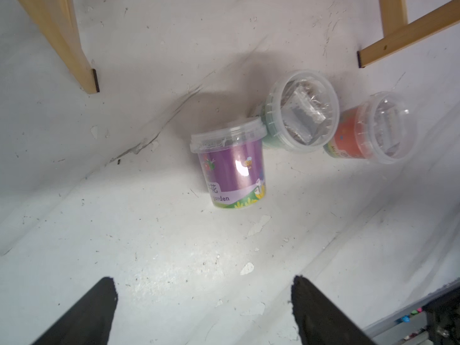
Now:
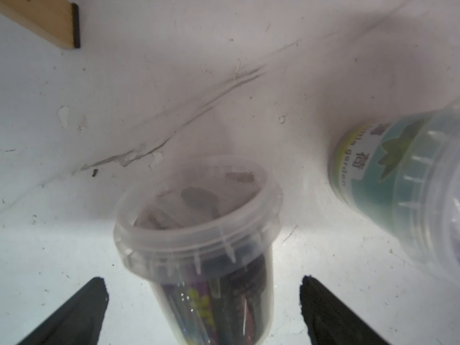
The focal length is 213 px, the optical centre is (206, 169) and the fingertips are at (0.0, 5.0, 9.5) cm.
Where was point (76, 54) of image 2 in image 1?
[98, 95]
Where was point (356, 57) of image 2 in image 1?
[244, 73]
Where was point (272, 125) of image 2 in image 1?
[213, 113]
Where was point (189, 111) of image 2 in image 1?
[167, 115]
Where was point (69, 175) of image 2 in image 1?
[103, 166]
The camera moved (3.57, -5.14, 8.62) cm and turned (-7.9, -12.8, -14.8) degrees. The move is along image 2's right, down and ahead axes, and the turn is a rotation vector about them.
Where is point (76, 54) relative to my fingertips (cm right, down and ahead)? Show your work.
Match in image 1: (98, 95)
Lens distortion: small
Without the rotation = (98, 95) rotated by (7.9, 12.8, 14.8) degrees = (172, 48)
Disparity in x = 172 - 76 = 96 px
Pixels from centre = 172 - 206 = -34 px
Depth = (focal length * move right - pixels from centre * move ahead) / disparity = (213 * 3.57 - (-34) * 8.62) / 96 = (760.41 - (-293.08)) / 96 = 1053.49 / 96 = 11.0 cm
Right of the camera: about -6.7 cm
Down from the camera: about -5.6 cm
Offset = (right, down, depth) - fingertips = (-6.7, -5.6, 11.0) - (0.0, 5.0, 9.5) = (-6.7, -10.6, 1.5) cm
Would closing now pinch that exact spot? no
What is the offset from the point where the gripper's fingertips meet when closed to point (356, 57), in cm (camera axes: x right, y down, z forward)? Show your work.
Match in image 1: (244, 73)
Lens distortion: small, but non-square pixels can throw off triangulation
Depth by eye: about 11.7 cm
Right of the camera: about 8.3 cm
Down from the camera: about -5.7 cm
Offset = (right, down, depth) - fingertips = (8.3, -5.7, 11.7) - (0.0, 5.0, 9.5) = (8.3, -10.7, 2.2) cm
Would closing now pinch that exact spot? no
